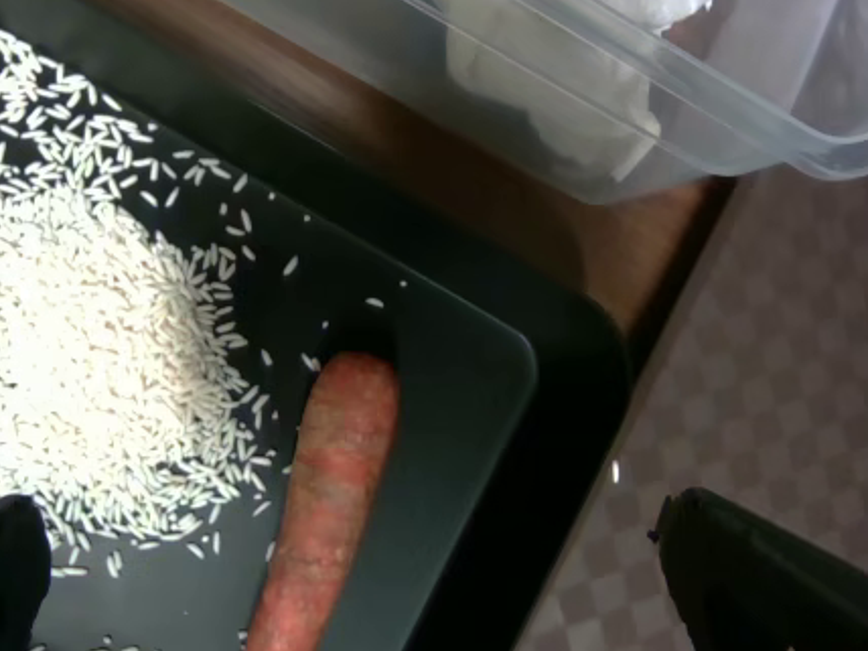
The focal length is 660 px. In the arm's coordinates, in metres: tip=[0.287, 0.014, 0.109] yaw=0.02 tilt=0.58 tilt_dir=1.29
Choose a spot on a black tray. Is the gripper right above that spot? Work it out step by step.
Black tray: pixel (510, 355)
Where the gripper would land: (276, 433)
Error right in the picture ~ 0.079 m
Error up in the picture ~ 0.024 m
Picture right, in the arm's axes = (cos(yaw), sin(yaw)) = (cos(0.02), sin(0.02)) = (1.000, 0.020)
Picture up, in the arm's axes = (-sin(yaw), cos(yaw)) = (-0.020, 1.000)
Move = error right * picture right + error up * picture up = 0.079 * (1.000, 0.020) + 0.024 * (-0.020, 1.000) = (0.079, 0.026) m
Target = tip + move = (0.287, 0.014) + (0.079, 0.026) = (0.366, 0.040) m
Distance to move = sqrt(0.079**2 + 0.026**2) = 0.083 m
Lined up (within 0.02 m)? 0.083 >= 0.02, so no
